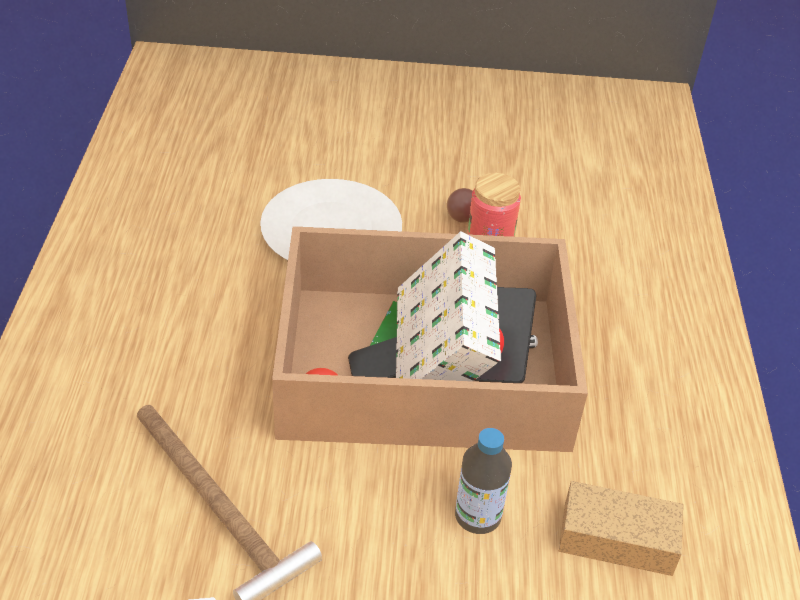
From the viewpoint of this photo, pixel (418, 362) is 1.4 meters away.
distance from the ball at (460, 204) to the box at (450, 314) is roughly 0.4 meters
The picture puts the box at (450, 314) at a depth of 1.4 meters.
